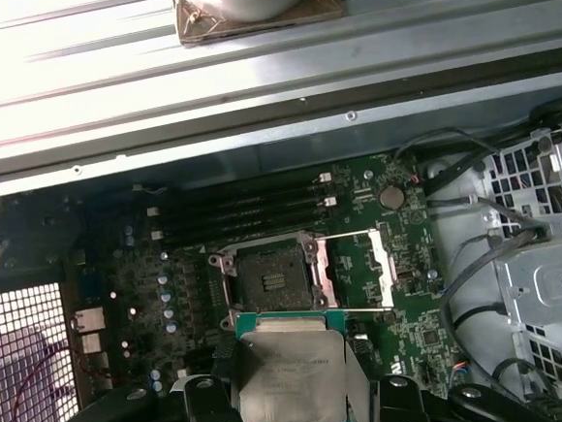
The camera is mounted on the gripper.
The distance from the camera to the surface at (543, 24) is 37 cm.
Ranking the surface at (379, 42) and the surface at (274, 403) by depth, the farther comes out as the surface at (379, 42).
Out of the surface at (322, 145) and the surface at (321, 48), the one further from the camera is the surface at (321, 48).
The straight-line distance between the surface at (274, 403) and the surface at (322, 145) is 17 cm.
